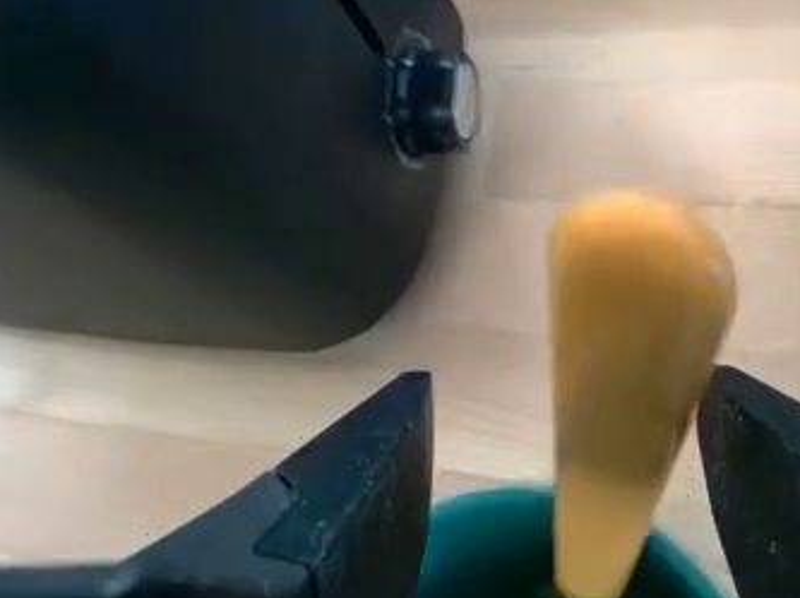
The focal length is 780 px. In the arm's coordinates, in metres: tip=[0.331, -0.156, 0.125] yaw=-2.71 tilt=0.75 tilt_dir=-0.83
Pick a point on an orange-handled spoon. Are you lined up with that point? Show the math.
Orange-handled spoon: pixel (628, 385)
Spot straight below the gripper: (568, 407)
Offset right in the image: about 0.010 m
Offset up in the image: about 0.000 m
Image right, in the arm's axes = (cos(yaw), sin(yaw)) = (cos(-2.71), sin(-2.71)) = (-0.908, -0.418)
Image up, in the arm's axes = (-sin(yaw), cos(yaw)) = (0.418, -0.908)
Move = offset right * image right + offset up * image up = 0.010 * (-0.908, -0.418) + 0.000 * (0.418, -0.908) = (-0.009, -0.004) m
New position = tip + move = (0.331, -0.156) + (-0.009, -0.004) = (0.322, -0.160) m
Length of the move = sqrt((-0.009)^2 + (-0.004)^2) = 0.010 m
Lined up (within 0.02 m)? 0.010 < 0.02, so yes
